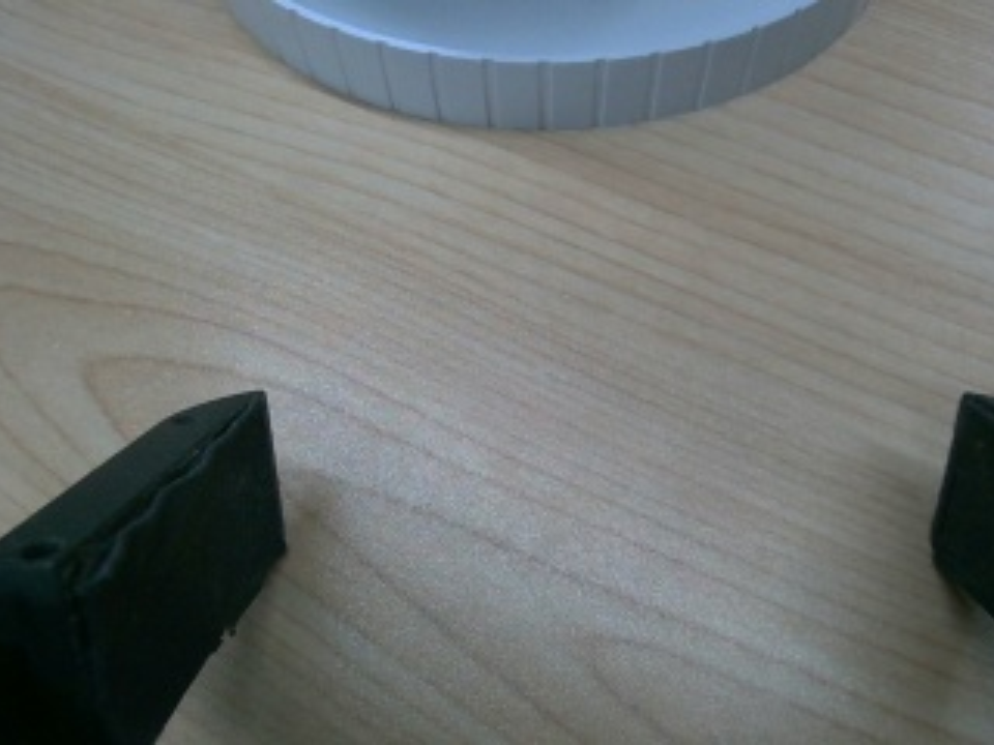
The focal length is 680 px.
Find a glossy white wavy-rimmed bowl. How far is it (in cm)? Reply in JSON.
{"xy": [479, 63], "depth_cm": 11.9}
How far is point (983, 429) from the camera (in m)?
0.07
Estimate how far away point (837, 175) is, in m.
0.13
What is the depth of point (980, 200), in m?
0.12
